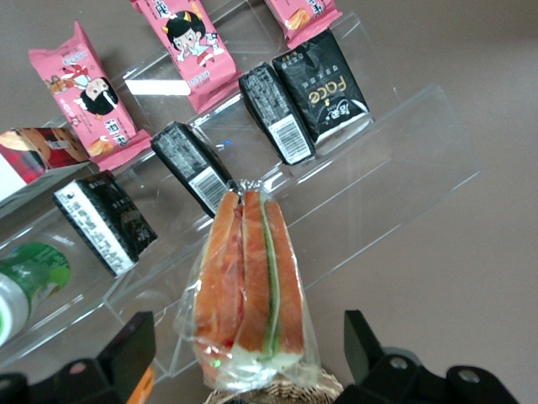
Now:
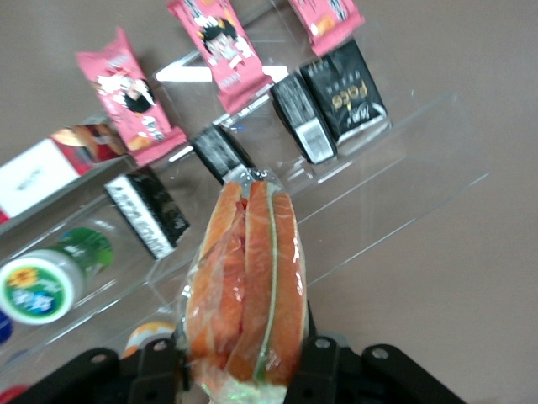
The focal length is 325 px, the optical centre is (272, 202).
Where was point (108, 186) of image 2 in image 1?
[58, 194]
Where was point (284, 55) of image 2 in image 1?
[259, 53]
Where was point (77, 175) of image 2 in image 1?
[26, 183]
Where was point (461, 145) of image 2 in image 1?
[446, 145]
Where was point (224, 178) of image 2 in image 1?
[190, 182]
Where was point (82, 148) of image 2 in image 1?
[31, 153]
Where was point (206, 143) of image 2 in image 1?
[168, 143]
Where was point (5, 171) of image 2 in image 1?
out of view
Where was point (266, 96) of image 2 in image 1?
[239, 95]
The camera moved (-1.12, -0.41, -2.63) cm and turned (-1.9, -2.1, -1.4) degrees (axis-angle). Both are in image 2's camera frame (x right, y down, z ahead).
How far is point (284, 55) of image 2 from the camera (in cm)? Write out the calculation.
In image 1: (259, 53)
Lens distortion: small
Corrected for the turn = (259, 53) rotated by (1.9, 2.1, 1.4) degrees = (275, 40)
Parallax in y = 40 - 55 = -15 px
Pixels from centre = 40 - 202 = -162 px
Depth = (focal length · move down - pixels from centre · move ahead) / parallax = (325 · (-0.41) - (-162) · (-2.63)) / (-15) = (-133.25 - 426.06) / (-15) = -559.31 / (-15) = 37.3 cm
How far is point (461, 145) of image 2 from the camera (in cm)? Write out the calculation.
In image 1: (446, 145)
Lens distortion: small
Corrected for the turn = (446, 145) rotated by (1.9, 2.1, 1.4) degrees = (464, 137)
Parallax in y = 137 - 145 = -8 px, too small to triangulate
Depth ≈ 40.8 cm
